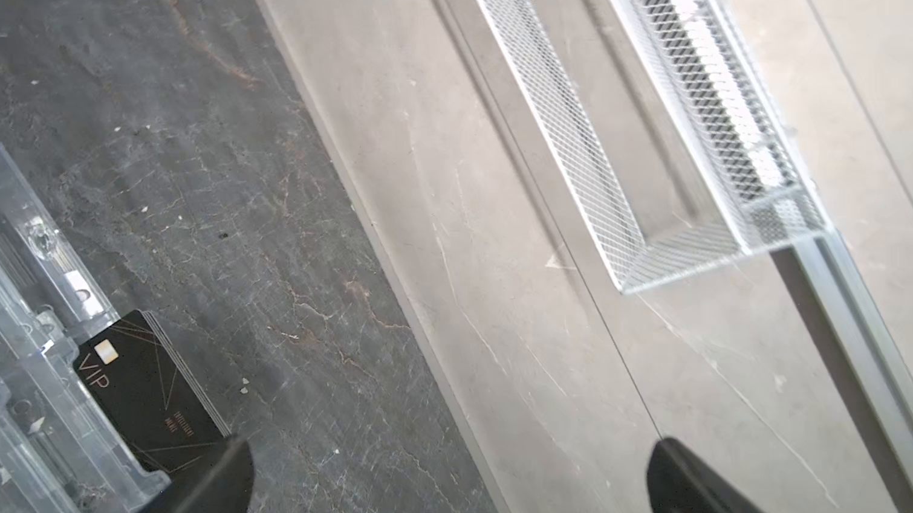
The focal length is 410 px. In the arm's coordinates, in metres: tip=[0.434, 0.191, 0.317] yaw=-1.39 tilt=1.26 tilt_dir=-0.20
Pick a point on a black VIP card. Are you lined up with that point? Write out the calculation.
Black VIP card: pixel (138, 380)
Going straight down, the gripper lands at: (76, 504)
Offset right in the picture ~ -0.015 m (measured parallel to the ground, though from here the point appears right of the landing spot)
Offset up in the picture ~ 0.052 m
Picture right, in the arm's axes = (cos(yaw), sin(yaw)) = (cos(-1.39), sin(-1.39)) = (0.180, -0.984)
Picture up, in the arm's axes = (-sin(yaw), cos(yaw)) = (0.984, 0.180)
Move = offset right * picture right + offset up * picture up = -0.015 * (0.180, -0.984) + 0.052 * (0.984, 0.180) = (0.048, 0.024) m
Goal = tip + move = (0.434, 0.191) + (0.048, 0.024) = (0.482, 0.215) m
Distance to move = sqrt(0.048**2 + 0.024**2) = 0.054 m
Lined up (within 0.02 m)? 0.054 >= 0.02, so no
